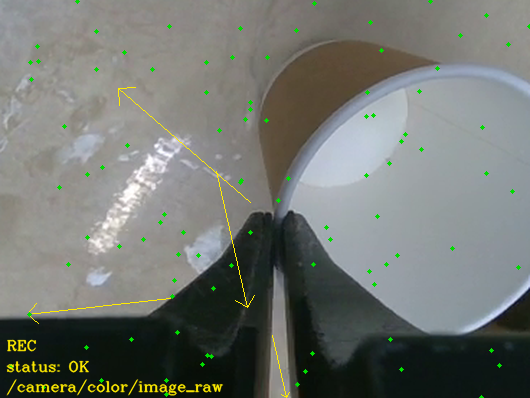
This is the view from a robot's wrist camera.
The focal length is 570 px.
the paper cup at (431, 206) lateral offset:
0.053 meters to the right.
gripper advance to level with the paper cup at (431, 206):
0.032 meters.
